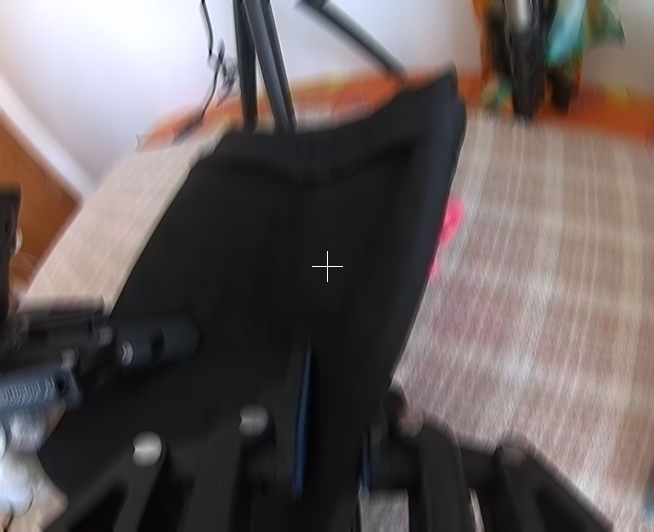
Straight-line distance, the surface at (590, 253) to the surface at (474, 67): 0.21 meters.
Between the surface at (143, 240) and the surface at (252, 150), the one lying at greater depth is the surface at (143, 240).
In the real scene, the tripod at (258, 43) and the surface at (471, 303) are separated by 0.23 meters, point to point.
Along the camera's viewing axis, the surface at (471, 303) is 0.15 meters out.
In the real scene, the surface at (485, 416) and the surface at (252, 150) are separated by 0.19 meters, point to point.
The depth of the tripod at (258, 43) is 0.22 meters.
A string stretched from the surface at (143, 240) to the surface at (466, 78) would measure 0.33 meters.
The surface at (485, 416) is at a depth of 0.12 meters.
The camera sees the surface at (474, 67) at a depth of 0.26 meters.
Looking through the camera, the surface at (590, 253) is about 0.13 meters away.
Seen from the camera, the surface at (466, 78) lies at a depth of 0.26 meters.
